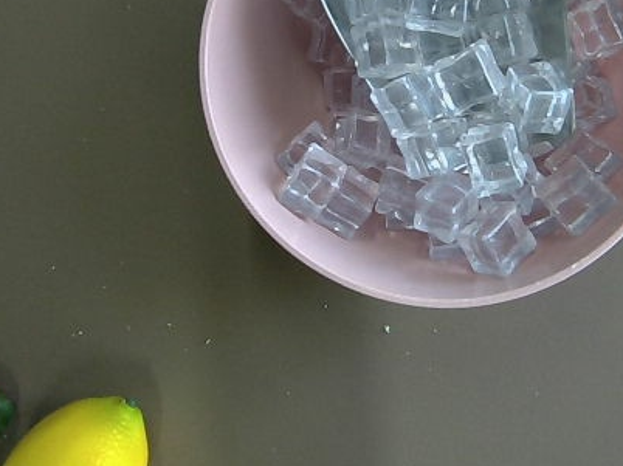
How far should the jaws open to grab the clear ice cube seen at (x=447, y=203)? 0.025 m, roughly.
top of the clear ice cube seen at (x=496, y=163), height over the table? Its top is 0.094 m up.
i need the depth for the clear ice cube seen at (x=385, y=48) The depth is 0.299 m.
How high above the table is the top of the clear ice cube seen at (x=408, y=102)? It reaches 0.089 m.
